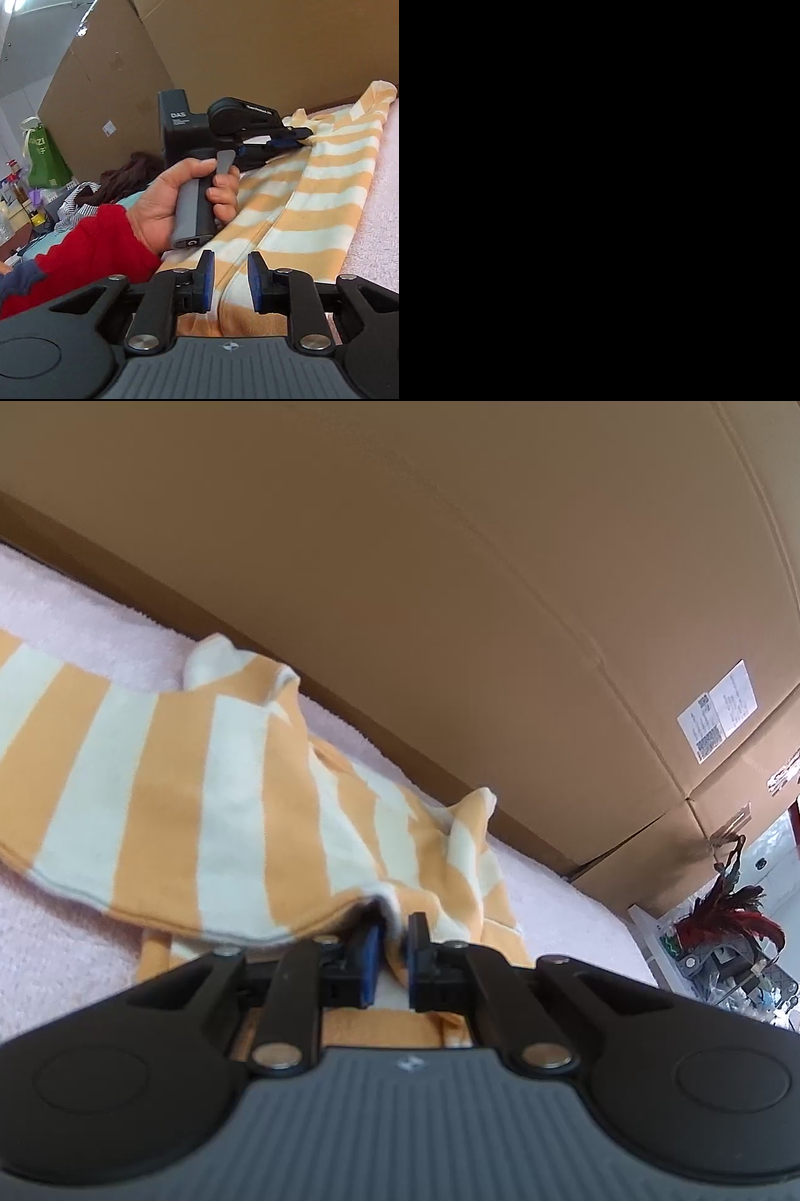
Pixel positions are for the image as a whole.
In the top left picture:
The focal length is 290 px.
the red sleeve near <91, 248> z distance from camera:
28 cm
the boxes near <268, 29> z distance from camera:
46 cm
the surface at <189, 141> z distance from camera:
29 cm
